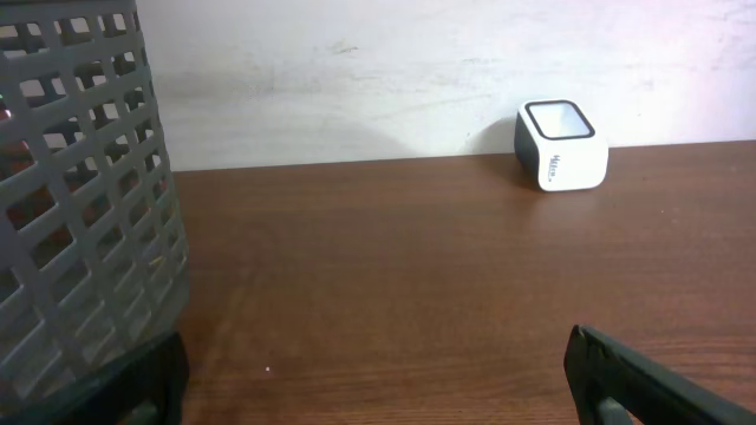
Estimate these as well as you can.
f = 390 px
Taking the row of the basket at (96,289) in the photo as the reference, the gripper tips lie below it.
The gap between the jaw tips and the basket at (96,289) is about 205 millimeters.
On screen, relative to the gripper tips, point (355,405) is lower.
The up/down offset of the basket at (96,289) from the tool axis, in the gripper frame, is 64 millimeters down.
